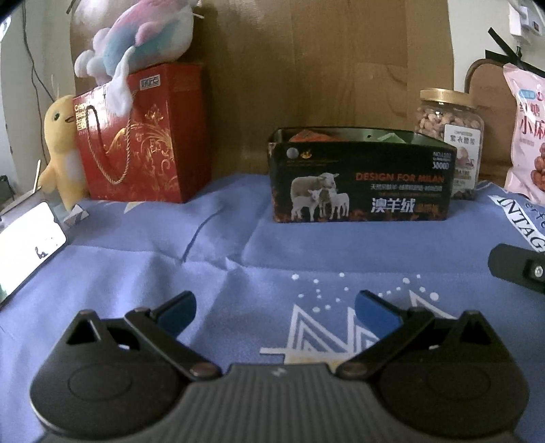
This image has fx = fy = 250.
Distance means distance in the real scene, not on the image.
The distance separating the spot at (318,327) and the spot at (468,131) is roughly 12.1 inches.
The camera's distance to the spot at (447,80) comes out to 11.1 inches.
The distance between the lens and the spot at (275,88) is 13.5 inches.
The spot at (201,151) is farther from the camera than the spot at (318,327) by 8.4 inches.
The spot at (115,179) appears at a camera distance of 12.5 inches.
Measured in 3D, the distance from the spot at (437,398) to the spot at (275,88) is 15.8 inches.
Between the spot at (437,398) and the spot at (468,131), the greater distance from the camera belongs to the spot at (468,131).
